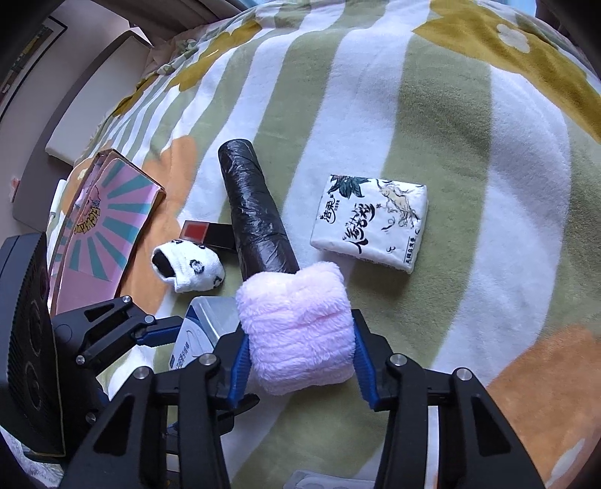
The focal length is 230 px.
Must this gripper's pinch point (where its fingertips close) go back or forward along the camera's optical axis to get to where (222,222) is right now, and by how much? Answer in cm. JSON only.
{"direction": "forward", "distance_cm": 6.7}

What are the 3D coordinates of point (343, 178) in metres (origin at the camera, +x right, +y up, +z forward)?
(0.026, 0.046, 0.131)

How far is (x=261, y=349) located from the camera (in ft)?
0.288

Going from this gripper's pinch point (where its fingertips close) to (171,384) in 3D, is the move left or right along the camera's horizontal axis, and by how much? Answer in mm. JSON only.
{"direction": "left", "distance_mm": 47}

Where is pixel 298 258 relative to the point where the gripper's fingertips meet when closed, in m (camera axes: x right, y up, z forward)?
(-0.002, 0.035, 0.030)

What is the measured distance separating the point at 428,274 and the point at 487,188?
0.226 feet

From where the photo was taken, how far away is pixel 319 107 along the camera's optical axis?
0.548ft

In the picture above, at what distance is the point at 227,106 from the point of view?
0.233m

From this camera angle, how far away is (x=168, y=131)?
283 mm

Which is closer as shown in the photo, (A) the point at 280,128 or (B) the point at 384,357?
(B) the point at 384,357

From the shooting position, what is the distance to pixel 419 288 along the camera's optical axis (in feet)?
0.395

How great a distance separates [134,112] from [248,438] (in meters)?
0.674

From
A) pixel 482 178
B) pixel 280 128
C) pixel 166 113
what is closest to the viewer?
pixel 482 178

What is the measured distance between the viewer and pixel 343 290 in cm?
9.9

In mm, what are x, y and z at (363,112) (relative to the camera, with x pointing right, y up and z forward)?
(49, 110, 147)

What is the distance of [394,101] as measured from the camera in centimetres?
13.2

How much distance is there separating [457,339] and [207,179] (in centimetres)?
25.6

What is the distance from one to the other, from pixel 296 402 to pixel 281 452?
47 millimetres

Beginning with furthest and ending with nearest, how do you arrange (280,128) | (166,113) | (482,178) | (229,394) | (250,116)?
(166,113) → (250,116) → (280,128) → (482,178) → (229,394)

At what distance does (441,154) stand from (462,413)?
14.3 centimetres

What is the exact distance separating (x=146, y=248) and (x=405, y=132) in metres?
0.288

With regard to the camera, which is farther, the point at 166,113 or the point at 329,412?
the point at 166,113

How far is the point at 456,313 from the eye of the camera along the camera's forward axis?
0.107 meters

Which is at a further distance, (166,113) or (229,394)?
(166,113)

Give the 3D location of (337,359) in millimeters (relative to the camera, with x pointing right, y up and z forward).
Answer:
(16, -44, 90)

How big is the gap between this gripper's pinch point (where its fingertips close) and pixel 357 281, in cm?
4.1

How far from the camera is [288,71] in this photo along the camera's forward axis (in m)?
0.184
